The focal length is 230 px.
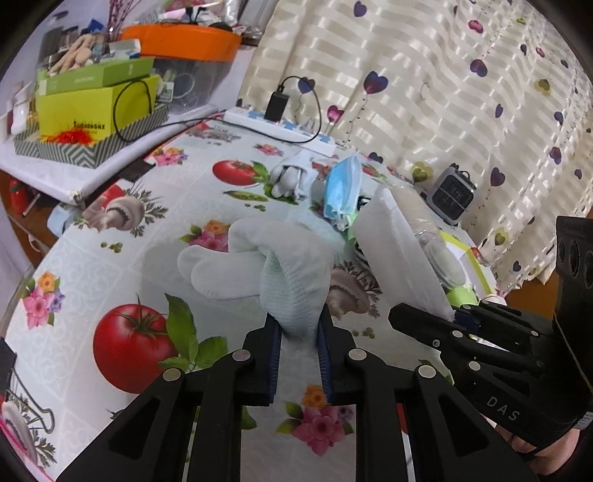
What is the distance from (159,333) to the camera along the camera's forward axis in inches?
4.80

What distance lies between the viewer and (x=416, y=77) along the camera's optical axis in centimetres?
34.9

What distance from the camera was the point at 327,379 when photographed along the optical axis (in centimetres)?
7.3

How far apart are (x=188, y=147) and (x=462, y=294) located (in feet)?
1.260

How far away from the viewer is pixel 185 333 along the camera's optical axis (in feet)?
0.425

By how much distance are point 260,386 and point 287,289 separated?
1.72 inches

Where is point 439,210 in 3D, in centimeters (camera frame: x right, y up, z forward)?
(35.6, 10.0, 47.9)

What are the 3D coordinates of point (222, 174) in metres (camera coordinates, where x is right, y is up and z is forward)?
(-0.091, 0.094, 0.259)

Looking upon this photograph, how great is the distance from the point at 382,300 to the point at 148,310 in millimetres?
205

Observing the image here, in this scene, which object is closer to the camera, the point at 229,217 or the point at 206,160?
the point at 229,217

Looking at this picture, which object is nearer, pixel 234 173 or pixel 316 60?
pixel 234 173

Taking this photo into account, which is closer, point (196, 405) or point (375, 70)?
point (196, 405)

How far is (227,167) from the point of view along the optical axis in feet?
0.902

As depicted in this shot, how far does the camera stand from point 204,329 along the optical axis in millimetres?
136

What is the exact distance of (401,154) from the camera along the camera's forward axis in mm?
521

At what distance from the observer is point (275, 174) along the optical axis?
24.1 cm

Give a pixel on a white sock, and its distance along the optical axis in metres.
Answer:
(285,267), 0.096 metres

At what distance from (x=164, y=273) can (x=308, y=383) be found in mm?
130
